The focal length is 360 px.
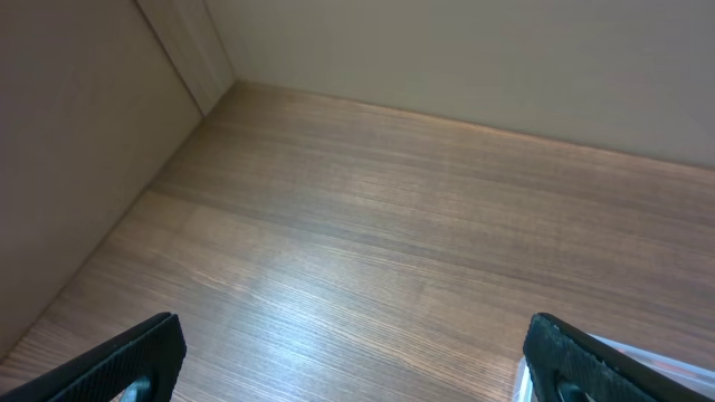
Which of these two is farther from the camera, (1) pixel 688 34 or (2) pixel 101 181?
(2) pixel 101 181

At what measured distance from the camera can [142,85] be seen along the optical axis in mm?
523

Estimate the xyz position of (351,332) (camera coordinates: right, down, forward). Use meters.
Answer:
(-0.008, 0.151, 0.421)

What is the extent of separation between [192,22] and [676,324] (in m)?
0.758

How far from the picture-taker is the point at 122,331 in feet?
1.492

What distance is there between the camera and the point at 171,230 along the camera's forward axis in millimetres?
531

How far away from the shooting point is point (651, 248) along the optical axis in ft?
1.418

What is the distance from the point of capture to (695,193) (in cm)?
46.4

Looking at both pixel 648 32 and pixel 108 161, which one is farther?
pixel 108 161

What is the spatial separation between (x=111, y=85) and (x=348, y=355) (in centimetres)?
46.5

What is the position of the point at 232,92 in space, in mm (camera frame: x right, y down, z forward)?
(-240, -211, 694)

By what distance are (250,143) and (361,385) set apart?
0.414 metres

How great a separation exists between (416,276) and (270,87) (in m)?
0.456

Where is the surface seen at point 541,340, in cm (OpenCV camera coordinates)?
(4.5, 3.4, 8.9)

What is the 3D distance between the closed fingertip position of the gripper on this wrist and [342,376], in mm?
340

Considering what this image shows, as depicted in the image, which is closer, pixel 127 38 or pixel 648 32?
pixel 648 32

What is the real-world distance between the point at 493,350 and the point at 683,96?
373 millimetres

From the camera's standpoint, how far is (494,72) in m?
0.492

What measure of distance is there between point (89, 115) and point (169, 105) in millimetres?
128

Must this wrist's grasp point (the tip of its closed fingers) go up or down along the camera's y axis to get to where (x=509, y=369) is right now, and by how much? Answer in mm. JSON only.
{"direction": "down", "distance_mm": 143}

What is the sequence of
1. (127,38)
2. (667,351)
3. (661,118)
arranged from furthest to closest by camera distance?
(127,38) > (661,118) > (667,351)

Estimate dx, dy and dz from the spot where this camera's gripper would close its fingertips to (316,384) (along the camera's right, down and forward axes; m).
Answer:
(-0.044, 0.166, 0.299)

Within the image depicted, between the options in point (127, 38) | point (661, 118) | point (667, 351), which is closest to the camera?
point (667, 351)

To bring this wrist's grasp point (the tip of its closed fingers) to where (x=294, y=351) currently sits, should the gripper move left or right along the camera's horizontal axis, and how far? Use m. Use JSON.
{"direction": "left", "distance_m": 0.072}

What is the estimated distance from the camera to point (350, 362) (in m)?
0.403

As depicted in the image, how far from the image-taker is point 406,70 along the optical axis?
0.544 m

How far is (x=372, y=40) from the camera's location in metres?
0.525
